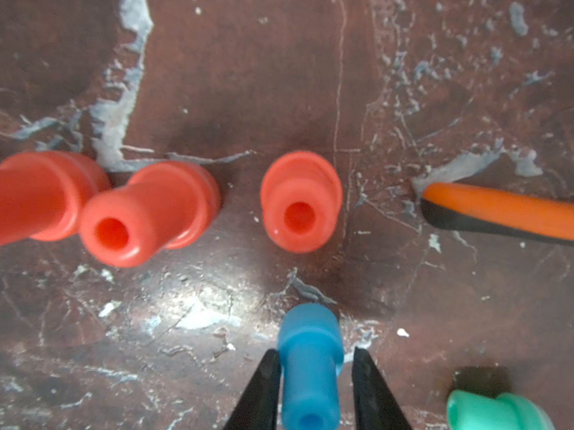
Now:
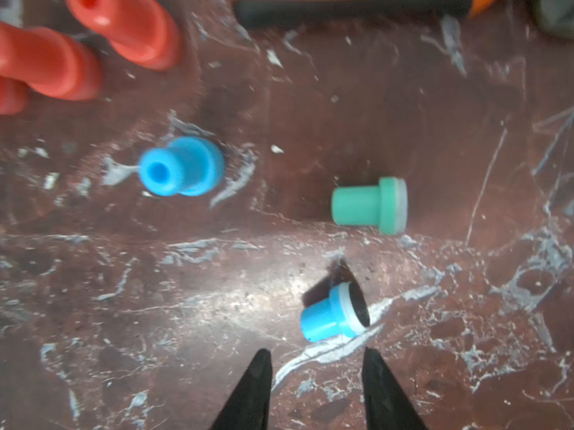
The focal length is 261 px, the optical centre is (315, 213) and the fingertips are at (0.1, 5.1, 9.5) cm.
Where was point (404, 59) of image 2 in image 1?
[572, 276]
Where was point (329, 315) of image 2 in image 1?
out of view
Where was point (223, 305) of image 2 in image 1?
out of view
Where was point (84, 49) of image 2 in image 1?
[211, 186]
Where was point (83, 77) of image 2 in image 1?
[206, 227]
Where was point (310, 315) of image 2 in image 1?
out of view
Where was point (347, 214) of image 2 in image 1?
out of view
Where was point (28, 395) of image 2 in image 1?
out of view
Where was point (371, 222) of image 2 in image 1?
out of view
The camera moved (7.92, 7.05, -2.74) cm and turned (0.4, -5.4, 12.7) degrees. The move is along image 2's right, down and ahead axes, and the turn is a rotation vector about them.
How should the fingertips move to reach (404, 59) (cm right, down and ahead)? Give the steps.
Match in image 1: (572, 276)
Lens distortion: small
Corrected for the turn = (572, 276) rotated by (-0.4, 5.4, -12.7) degrees = (635, 217)
Disparity in x = 635 - 404 = 231 px
Pixels from centre = 635 - 315 = 320 px
Depth = (focal length × move right - pixels from centre × move ahead) / disparity = (261 × 7.92 - 320 × (-2.74)) / 231 = (2067.12 - (-876.8)) / 231 = 2943.92 / 231 = 12.7 cm
Right of the camera ≈ 4.4 cm
Down from the camera ≈ -7.0 cm
From the fingertips = (right, down, depth) - fingertips = (4.4, -7.0, 12.7) - (0.1, 5.1, 9.5) = (4.3, -12.1, 3.2) cm
Would the fingertips close on that exact spot? no
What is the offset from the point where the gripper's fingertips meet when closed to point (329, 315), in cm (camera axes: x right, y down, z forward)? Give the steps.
Match in image 1: out of view, so can't triangulate
Depth by eye ≈ 13.7 cm
Right of the camera ≈ 0.7 cm
Down from the camera ≈ 5.0 cm
From the fingertips = (right, down, depth) - fingertips = (0.7, 5.0, 13.7) - (0.1, 5.1, 9.5) = (0.6, -0.1, 4.2) cm
Would the fingertips close on that exact spot? no
